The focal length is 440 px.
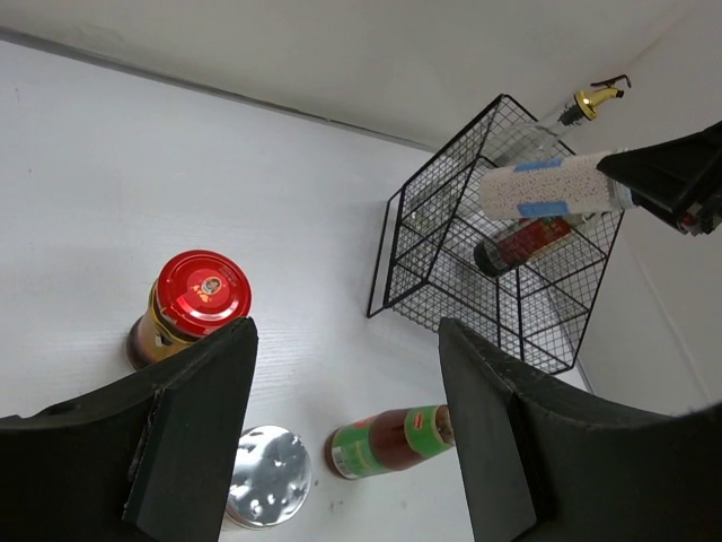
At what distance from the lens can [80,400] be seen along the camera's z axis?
0.080m

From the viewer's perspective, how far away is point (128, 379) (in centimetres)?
9.2

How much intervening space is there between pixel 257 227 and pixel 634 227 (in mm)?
674

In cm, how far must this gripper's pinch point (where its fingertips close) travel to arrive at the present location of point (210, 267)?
19.2

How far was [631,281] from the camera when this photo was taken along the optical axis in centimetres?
79.7

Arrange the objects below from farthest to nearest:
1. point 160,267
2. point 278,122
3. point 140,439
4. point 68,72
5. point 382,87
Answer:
point 382,87
point 278,122
point 68,72
point 160,267
point 140,439

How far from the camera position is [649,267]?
2.538 ft

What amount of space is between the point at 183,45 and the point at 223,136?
0.376ft

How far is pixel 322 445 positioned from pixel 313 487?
4.0 cm

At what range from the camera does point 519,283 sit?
2.602ft

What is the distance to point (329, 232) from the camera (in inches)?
23.23

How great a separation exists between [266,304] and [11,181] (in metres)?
0.256

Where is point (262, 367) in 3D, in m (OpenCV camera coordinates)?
(-0.104, 0.092, 0.450)

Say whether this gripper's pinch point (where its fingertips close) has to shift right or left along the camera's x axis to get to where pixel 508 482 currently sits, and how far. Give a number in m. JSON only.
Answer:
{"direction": "right", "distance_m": 0.032}

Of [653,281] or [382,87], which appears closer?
[382,87]

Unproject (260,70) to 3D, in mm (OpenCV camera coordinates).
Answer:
(-142, -281, 596)

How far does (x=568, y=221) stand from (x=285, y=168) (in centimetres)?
38.1

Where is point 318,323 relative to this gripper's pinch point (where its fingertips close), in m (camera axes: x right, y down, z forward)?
(-0.047, 0.037, 0.364)

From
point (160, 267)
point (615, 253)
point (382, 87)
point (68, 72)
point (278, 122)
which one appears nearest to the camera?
point (160, 267)

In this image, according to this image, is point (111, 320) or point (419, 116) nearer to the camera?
point (111, 320)

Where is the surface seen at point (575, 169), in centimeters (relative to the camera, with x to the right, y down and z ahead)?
(20.3, -10.3, 42.1)

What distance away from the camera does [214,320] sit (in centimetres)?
29.7

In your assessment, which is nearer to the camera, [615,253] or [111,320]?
[111,320]

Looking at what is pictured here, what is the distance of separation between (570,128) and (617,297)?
45.1 centimetres

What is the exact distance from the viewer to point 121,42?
1.665ft

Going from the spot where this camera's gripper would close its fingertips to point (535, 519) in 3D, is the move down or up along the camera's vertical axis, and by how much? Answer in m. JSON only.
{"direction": "down", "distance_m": 0.024}

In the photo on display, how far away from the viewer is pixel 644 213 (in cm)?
77.9
